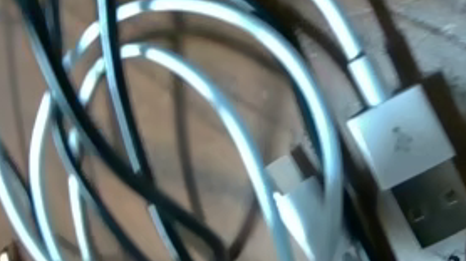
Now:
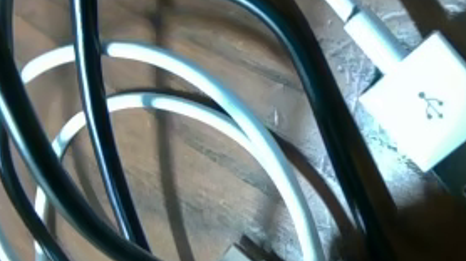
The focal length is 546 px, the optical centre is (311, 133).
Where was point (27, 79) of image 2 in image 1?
[70, 60]
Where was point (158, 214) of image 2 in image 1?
[175, 175]
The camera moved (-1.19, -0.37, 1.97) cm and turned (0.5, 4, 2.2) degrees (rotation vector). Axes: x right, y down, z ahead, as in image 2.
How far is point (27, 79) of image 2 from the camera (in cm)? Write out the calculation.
In image 1: (70, 60)
Lens distortion: small
With the camera's turn undone = (70, 60) rotated by (-0.5, -4, -2.2) degrees = (21, 73)
Disparity in x = 21 - 27 = -6 px, too small to triangulate
Estimated depth ≈ 12.5 cm
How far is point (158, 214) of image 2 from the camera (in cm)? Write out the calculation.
In image 1: (175, 175)
Lens distortion: small
With the camera's turn undone = (175, 175) rotated by (-0.5, -4, -2.2) degrees = (135, 187)
Disparity in y = 187 - 214 = -27 px
Pixels from centre = 187 - 133 = 54 px
Depth = (focal length · move down - pixels from centre · move ahead) / disparity = (546 · (-0.37) - 54 · 1.97) / (-27) = (-202.02 - 106.38) / (-27) = -308.4 / (-27) = 11.4 cm
